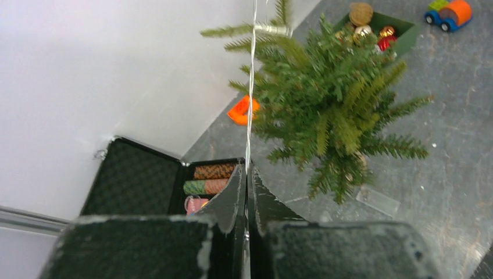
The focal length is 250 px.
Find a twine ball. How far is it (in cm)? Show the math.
Position in the image: (361, 11)
Opposite edges: (349, 14), (372, 14)
Span in the image = 372 - 349 = 23 px
Actual span: about 6.0 cm
Depth = focal length * actual span / span in the image = 250 * 6.0 / 23 = 65.2 cm
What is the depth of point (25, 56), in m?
0.463
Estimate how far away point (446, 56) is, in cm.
60.6
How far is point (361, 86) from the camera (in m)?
0.244
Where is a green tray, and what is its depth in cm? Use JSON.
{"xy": [406, 28], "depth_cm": 63.7}
